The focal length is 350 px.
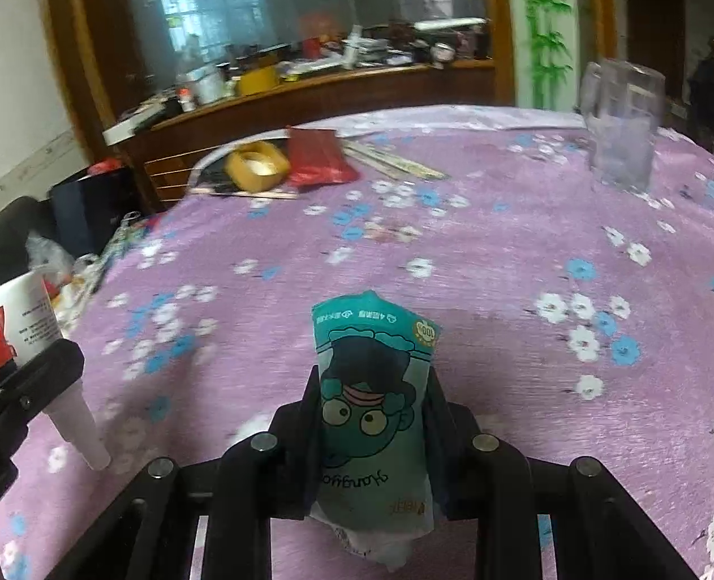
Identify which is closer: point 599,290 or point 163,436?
point 163,436

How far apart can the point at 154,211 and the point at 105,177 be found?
0.258m

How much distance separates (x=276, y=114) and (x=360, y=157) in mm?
427

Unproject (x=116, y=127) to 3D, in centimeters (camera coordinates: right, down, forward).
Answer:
(-79.3, -52.7, 84.3)

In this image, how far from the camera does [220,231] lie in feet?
1.223

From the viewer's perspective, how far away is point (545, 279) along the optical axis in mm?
233

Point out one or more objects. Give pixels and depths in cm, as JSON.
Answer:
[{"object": "soft teal cartoon-printed pouch", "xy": [373, 403], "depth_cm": 9.6}, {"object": "purple flowered tablecloth", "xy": [545, 246], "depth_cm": 26.0}]

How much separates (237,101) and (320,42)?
0.272m

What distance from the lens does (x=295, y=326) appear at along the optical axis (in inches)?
9.64

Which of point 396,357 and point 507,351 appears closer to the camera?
point 396,357

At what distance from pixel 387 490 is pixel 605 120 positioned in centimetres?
42.6

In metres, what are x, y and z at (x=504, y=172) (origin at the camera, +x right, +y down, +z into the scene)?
(0.172, -0.138, 0.366)

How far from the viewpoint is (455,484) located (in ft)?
0.226

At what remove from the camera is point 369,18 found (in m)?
0.685

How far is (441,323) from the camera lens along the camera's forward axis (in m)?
0.223

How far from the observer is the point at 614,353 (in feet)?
0.570

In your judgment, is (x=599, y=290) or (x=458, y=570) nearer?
(x=458, y=570)

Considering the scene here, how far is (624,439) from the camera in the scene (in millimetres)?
133
